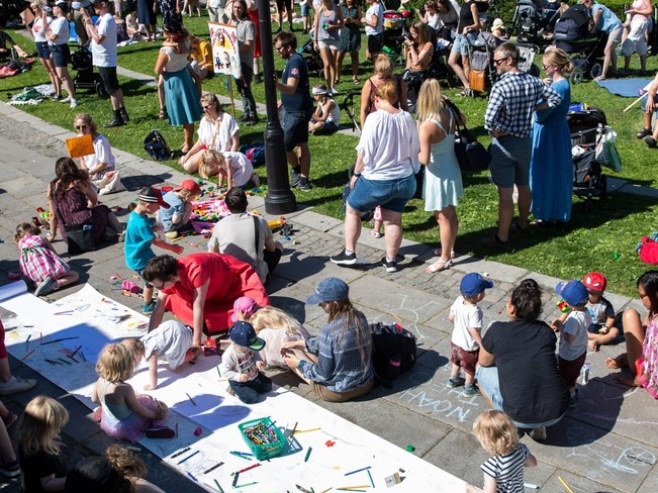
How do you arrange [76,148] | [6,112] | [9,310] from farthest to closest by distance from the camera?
1. [6,112]
2. [76,148]
3. [9,310]

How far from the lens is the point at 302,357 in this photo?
623cm

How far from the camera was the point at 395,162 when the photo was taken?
24.8 ft

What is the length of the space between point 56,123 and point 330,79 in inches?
193

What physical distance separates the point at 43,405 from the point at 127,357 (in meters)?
1.34

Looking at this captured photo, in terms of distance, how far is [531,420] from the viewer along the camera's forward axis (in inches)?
206

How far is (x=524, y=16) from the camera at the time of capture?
1836cm

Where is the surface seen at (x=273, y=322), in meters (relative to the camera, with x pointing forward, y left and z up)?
(6.39, 0.43, -0.60)

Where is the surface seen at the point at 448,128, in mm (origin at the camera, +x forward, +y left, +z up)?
(7788, -1160, 1142)

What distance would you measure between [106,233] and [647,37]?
11.8 m

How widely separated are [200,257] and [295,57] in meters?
4.16

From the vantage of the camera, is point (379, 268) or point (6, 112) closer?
point (379, 268)

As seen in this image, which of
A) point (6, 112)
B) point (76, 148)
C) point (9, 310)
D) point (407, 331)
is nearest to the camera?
point (407, 331)

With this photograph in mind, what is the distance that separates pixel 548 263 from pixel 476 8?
10.1 meters

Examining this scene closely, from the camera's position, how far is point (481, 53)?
14.0 metres

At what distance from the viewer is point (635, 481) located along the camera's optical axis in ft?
16.3

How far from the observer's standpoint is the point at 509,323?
5.31m

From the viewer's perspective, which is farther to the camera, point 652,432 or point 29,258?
point 29,258

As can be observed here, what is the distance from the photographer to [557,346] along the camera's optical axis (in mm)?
5656

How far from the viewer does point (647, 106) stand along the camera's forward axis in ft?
37.0

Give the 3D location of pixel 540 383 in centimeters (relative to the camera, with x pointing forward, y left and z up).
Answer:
(515, -137, -89)

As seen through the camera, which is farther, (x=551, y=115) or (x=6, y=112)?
(x=6, y=112)

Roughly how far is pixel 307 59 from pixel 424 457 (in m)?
11.9
